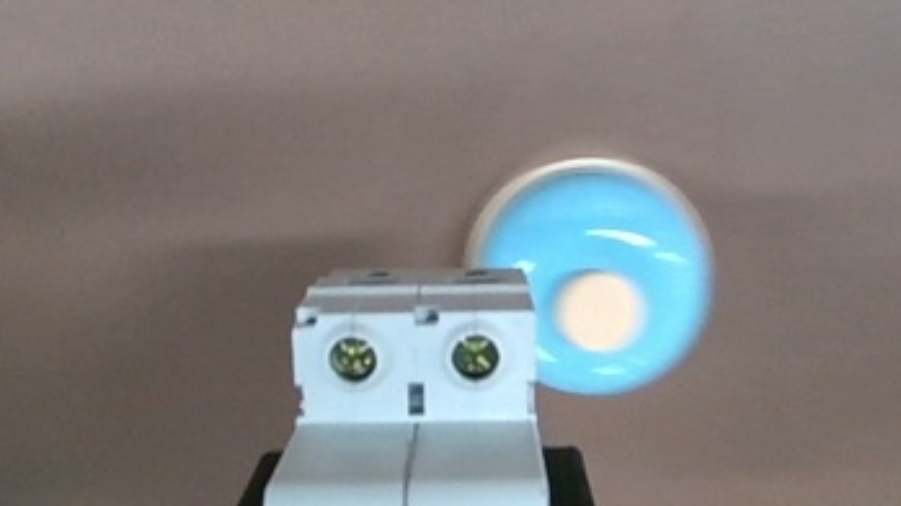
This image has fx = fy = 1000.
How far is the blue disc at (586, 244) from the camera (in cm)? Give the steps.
Physical size ≈ 5.9 cm
Edges: (543, 170), (662, 372)
Size in pixels = √((662 - 543)² + (372 - 170)²) = 234 px
Depth = focal length × physical size / size in pixels = 1000 × 5.9 / 234 = 25.2 cm
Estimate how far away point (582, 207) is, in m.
0.243
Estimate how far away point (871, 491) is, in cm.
28.7
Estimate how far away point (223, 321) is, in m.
0.281
